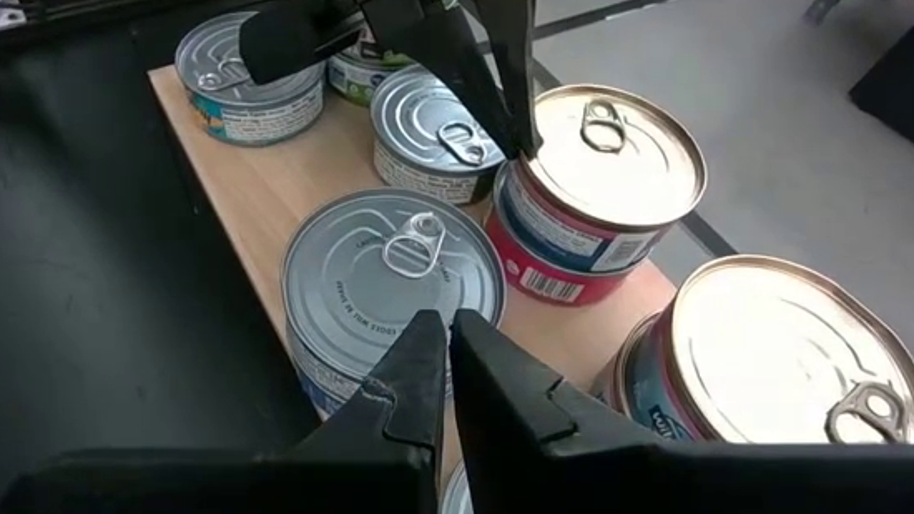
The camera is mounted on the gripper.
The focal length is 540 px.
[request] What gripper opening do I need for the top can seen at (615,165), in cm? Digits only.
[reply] 7.6
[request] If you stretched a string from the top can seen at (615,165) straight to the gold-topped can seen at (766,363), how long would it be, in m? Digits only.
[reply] 0.099
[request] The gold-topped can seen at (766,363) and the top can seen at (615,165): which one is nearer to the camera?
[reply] gold-topped can
